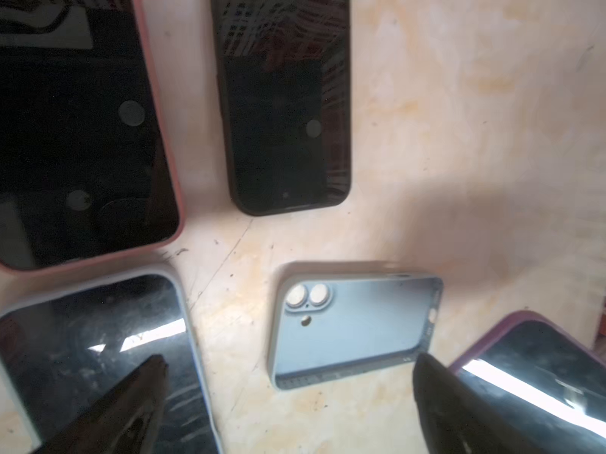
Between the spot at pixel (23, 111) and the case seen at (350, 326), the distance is 21 centimetres.
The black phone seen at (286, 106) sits 13 centimetres from the camera.
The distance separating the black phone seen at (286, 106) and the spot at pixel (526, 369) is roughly 18 centimetres.
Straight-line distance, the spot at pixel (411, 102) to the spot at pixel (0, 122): 21 centimetres.
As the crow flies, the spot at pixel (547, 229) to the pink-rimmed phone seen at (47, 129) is 42 centimetres.
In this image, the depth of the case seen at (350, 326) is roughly 19 centimetres.
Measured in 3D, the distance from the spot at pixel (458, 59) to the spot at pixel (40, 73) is 24 centimetres.
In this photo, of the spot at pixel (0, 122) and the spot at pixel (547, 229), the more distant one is the spot at pixel (547, 229).
